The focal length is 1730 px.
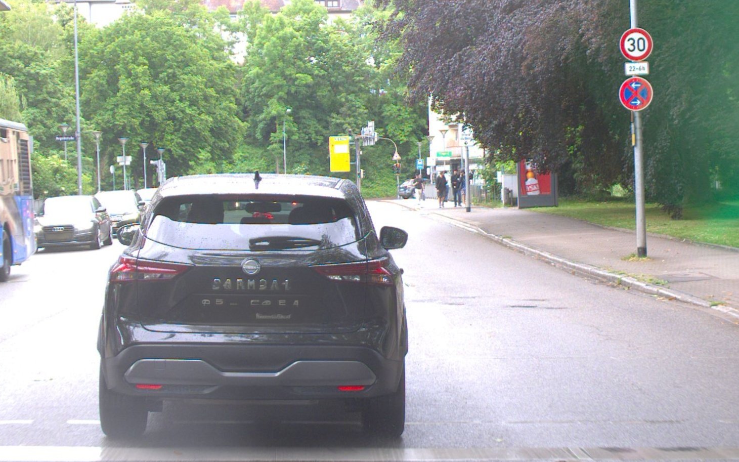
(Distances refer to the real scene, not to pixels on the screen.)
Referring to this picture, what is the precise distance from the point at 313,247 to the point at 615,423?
296 centimetres

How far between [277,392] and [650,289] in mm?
16702

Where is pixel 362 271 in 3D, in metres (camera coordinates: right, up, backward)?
(-0.04, -0.22, -9.52)

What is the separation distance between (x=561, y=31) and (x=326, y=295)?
3350 centimetres

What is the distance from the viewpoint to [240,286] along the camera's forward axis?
947 cm

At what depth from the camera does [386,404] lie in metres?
9.53

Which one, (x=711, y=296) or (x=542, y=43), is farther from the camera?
(x=542, y=43)

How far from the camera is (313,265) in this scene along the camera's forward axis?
948 cm

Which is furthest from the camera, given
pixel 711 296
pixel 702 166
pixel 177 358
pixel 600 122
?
pixel 600 122

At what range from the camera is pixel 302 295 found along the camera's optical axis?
9.35m

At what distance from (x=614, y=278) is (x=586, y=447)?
59.3ft

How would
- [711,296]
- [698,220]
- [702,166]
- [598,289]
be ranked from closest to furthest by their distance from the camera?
[711,296] → [598,289] → [698,220] → [702,166]

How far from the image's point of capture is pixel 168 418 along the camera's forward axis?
985 centimetres

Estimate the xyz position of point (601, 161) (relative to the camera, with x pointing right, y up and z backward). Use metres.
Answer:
(7.99, 2.38, -59.80)

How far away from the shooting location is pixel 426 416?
1165 centimetres

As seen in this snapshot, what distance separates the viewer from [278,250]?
955 cm

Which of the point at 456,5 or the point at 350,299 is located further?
the point at 456,5

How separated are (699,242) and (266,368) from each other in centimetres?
2709

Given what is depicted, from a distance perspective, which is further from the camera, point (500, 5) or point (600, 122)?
point (600, 122)

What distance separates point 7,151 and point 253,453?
24135mm

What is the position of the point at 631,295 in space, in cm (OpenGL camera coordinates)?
(364, -89, -2414)

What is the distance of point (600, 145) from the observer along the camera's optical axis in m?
57.9

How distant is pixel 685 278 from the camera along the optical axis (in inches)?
1005
